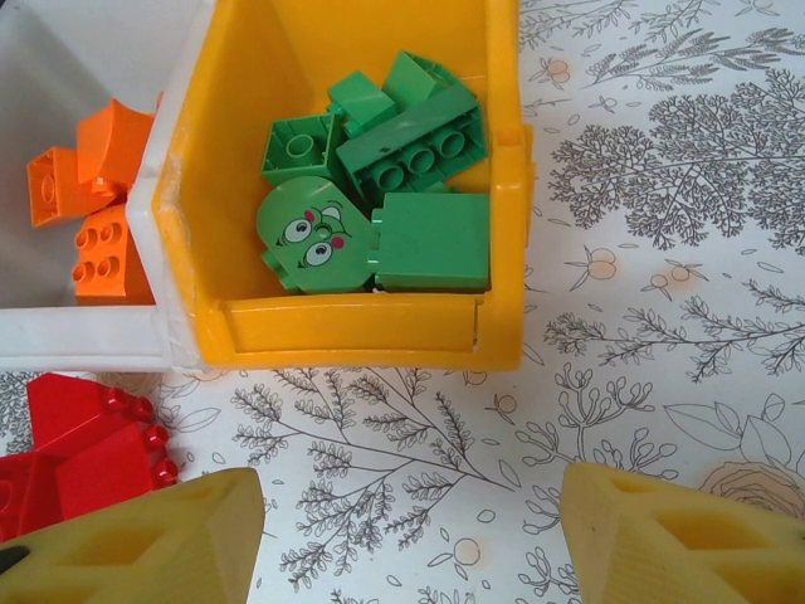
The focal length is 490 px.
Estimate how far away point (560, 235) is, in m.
0.217
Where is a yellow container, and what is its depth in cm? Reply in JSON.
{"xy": [272, 57], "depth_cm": 22.9}
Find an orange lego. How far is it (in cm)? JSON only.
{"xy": [113, 137], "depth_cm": 21.4}
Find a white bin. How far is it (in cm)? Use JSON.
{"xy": [73, 55], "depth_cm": 25.6}
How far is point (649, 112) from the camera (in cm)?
23.5
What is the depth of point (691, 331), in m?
0.189
